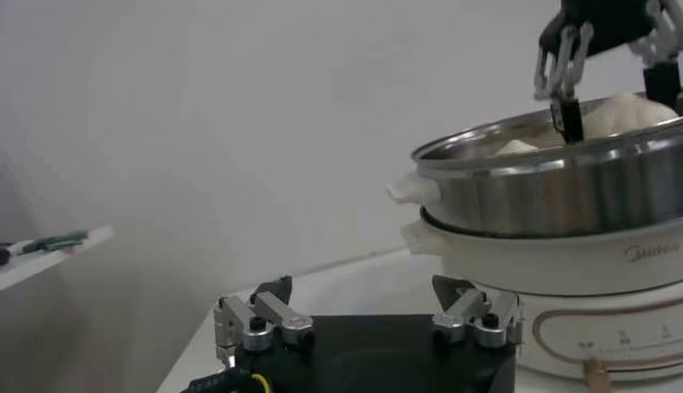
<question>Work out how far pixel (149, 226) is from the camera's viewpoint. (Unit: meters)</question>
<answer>0.71 m.</answer>
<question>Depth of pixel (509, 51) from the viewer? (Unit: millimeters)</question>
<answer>649 mm.</answer>
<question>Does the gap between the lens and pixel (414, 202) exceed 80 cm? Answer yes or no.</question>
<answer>No.</answer>
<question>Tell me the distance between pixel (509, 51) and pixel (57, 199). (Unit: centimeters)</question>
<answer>92 cm.</answer>
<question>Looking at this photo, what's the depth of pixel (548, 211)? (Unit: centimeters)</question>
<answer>28 cm.</answer>
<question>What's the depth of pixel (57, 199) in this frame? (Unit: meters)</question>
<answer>0.69 m.</answer>
